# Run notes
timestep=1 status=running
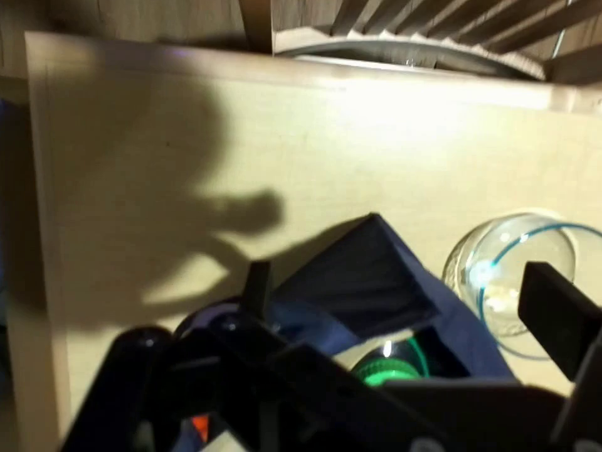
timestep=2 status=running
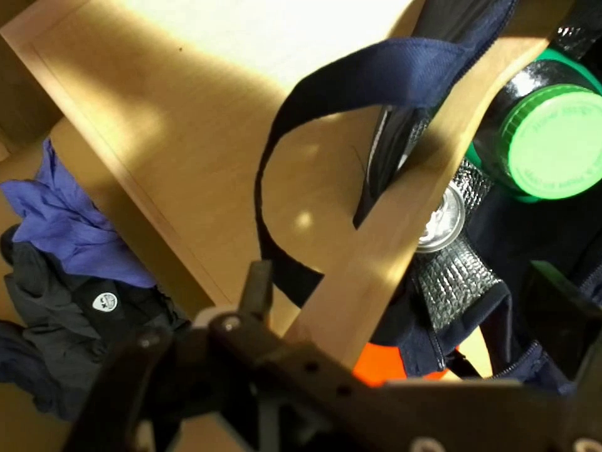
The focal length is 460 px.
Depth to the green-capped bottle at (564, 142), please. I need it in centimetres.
22.8 cm
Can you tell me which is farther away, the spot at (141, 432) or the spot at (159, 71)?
the spot at (159, 71)
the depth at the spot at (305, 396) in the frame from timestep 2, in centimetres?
8.4 cm
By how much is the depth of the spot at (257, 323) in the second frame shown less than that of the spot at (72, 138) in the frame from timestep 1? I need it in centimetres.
35.2 cm
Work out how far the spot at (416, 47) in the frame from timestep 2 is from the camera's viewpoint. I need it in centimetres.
16.9 cm
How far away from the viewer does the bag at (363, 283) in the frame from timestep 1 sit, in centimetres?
35.5 cm
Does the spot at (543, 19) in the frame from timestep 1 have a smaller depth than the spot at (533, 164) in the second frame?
no
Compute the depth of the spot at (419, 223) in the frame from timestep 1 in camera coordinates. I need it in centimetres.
51.3 cm
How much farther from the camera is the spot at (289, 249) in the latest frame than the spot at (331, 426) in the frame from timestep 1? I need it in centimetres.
41.3 cm
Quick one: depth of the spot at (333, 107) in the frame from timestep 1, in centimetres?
47.4 cm
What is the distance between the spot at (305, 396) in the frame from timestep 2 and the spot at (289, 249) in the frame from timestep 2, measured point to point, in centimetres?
40.7 cm
